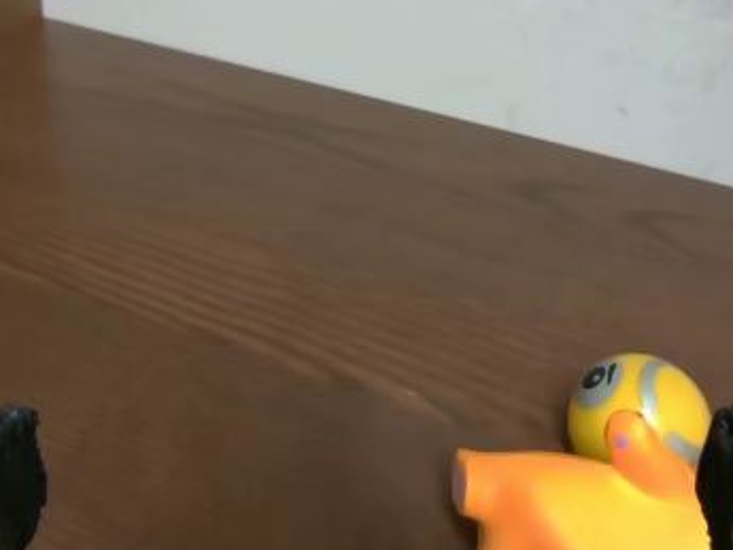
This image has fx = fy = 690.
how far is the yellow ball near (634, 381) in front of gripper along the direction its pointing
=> 0.150 meters in the pointing direction.
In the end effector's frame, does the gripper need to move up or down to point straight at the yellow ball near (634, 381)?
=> The gripper should go down.
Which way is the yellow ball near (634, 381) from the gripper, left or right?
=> I'm going with right.
